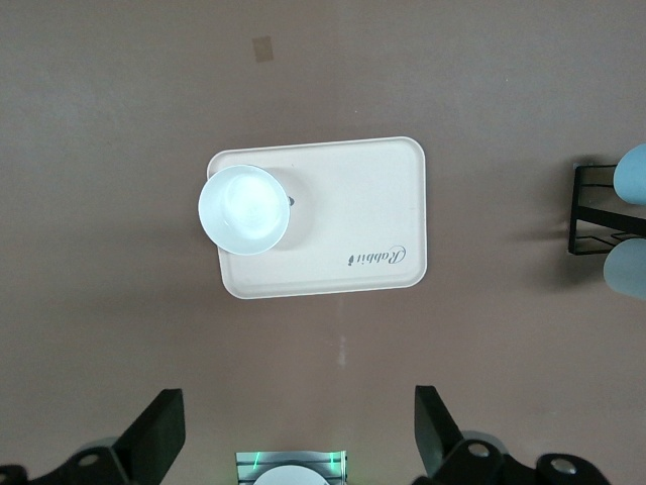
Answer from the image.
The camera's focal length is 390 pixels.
white bowl pixel: (x=242, y=210)
measured depth of the cream tray at (x=343, y=212): 57.1 cm
measured depth of the point at (x=581, y=450): 67.4 cm
